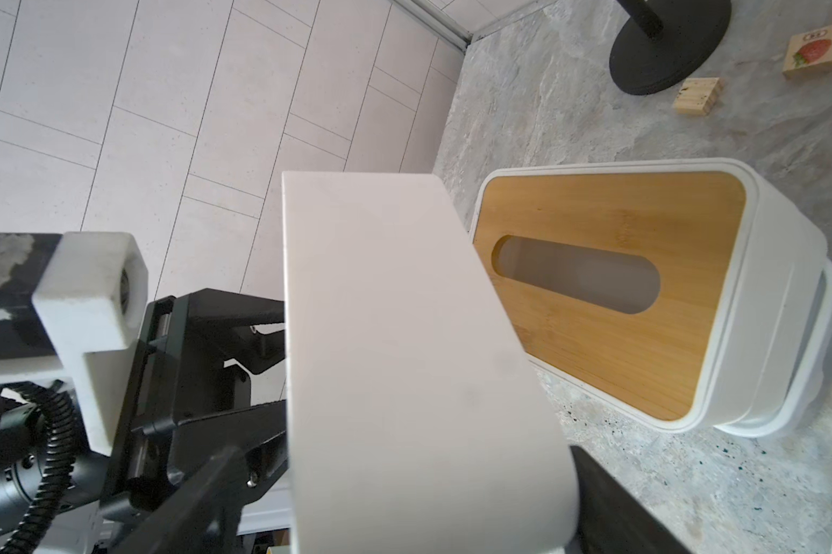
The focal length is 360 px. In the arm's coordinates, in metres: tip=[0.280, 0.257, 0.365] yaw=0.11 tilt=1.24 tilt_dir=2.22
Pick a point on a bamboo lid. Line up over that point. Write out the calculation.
Bamboo lid: at (627, 271)
Where the gripper would land: (796, 467)
Offset right in the picture ~ 0.008 m (measured parallel to the ground, though from here the point appears left of the landing spot)
Offset up in the picture ~ 0.089 m
Picture right, in the arm's axes = (cos(yaw), sin(yaw)) = (cos(0.11), sin(0.11)) = (0.994, 0.110)
Picture up, in the arm's axes = (-sin(yaw), cos(yaw)) = (-0.110, 0.994)
Move = offset right * picture right + offset up * picture up = 0.008 * (0.994, 0.110) + 0.089 * (-0.110, 0.994) = (-0.002, 0.089) m
New position = tip + move = (0.280, 0.257) + (-0.002, 0.089) = (0.278, 0.346) m
Distance to move = sqrt((-0.002)**2 + 0.089**2) = 0.089 m
Lined up before moving (within 0.02 m)? 0.089 >= 0.02, so no
